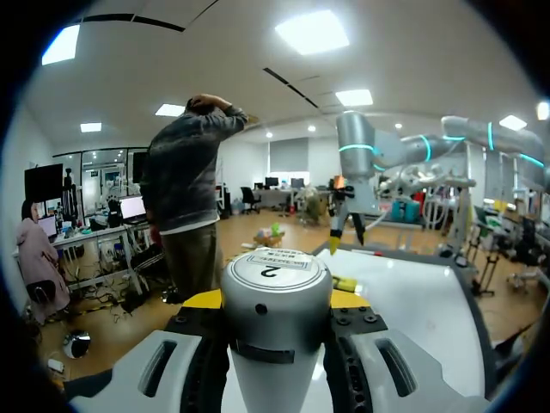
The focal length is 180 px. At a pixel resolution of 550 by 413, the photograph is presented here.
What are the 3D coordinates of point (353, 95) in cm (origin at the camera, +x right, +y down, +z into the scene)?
(130.2, -206.0, 252.4)

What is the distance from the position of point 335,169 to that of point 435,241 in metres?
3.32

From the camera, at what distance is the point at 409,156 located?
421 mm

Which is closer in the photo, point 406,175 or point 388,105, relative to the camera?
point 406,175

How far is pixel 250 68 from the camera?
1.86 metres

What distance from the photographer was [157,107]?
250.4 cm

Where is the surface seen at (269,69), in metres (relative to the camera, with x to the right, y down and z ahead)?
(-0.137, -1.954, 1.904)

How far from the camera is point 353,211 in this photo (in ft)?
1.45

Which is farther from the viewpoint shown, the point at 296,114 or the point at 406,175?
the point at 296,114

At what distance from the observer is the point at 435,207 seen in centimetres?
328.0

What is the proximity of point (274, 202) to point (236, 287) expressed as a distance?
227.49 inches

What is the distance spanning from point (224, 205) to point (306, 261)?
5.35m

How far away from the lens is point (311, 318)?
0.215 ft

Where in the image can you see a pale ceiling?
(173, 70)

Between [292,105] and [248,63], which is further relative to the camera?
[292,105]

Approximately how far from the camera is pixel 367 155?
0.42 metres

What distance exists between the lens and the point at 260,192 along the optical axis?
228.45 inches

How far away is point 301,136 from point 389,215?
14.520 ft
